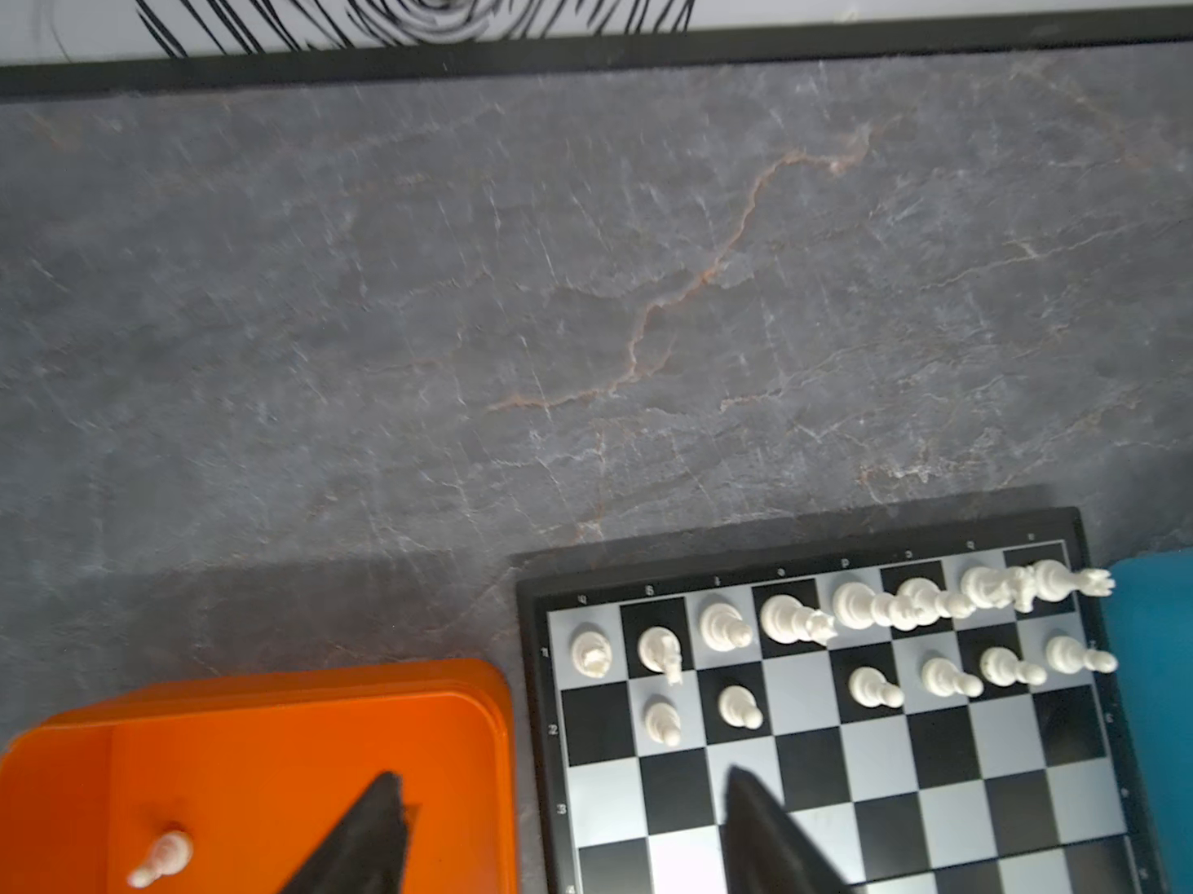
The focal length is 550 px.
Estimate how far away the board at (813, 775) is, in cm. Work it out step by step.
Actual size ≈ 27.4 cm
Edge pixels: (541, 812), (1124, 734)
Size in the image = √((1124 − 541)² + (812 − 734)²) = 588 px
Distance = focal length × actual size ÷ size in the image = 550 × 27.4 ÷ 588 = 25.6 cm
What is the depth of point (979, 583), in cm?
25.3
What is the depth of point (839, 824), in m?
0.245
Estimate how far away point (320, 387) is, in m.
0.275
